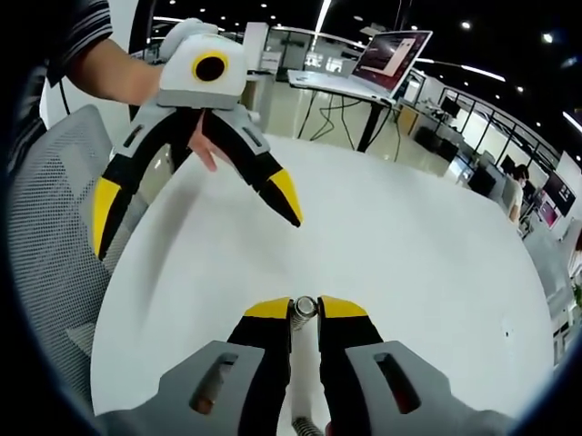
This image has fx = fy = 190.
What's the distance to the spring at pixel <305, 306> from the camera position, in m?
Approx. 0.116 m.
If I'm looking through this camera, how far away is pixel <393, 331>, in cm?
Approx. 15.2 cm.
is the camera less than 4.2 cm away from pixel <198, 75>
No.
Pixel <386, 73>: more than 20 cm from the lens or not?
Yes.
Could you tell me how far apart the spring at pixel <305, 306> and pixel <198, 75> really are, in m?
Approx. 0.184 m.
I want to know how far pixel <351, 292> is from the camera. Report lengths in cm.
Approx. 18.1 cm.
